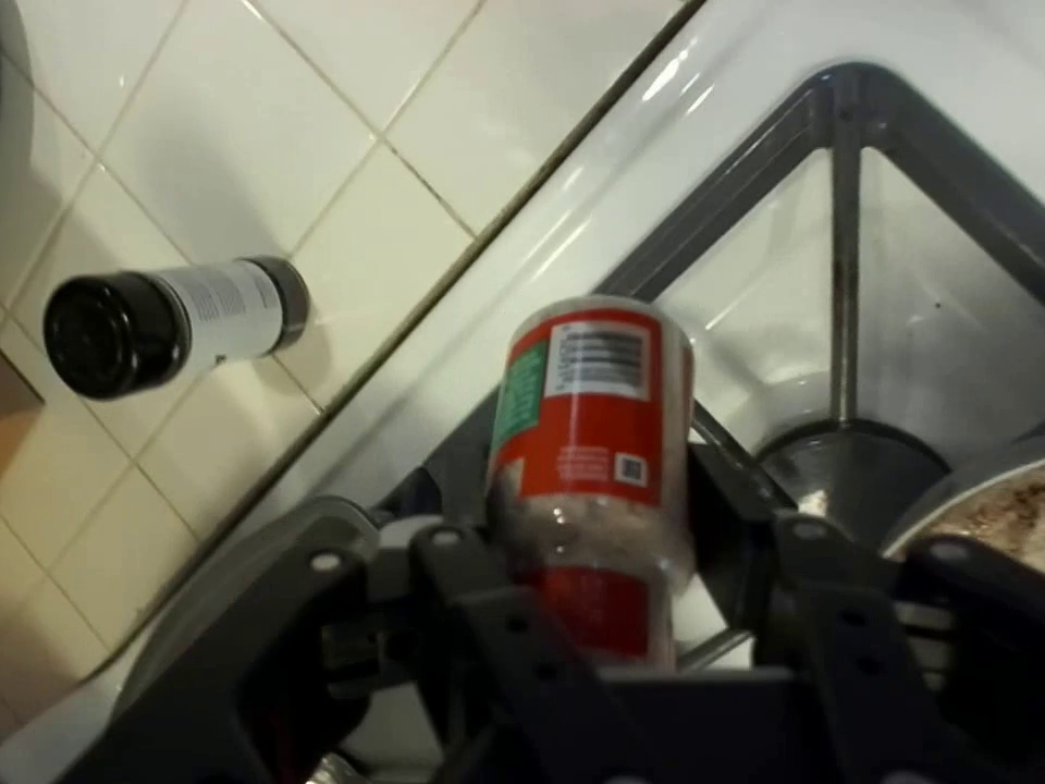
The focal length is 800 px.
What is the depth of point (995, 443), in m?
0.281
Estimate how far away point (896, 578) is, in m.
0.121
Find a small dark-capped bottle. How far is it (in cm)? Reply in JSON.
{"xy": [143, 328], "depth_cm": 27.4}
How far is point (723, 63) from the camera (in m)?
0.277
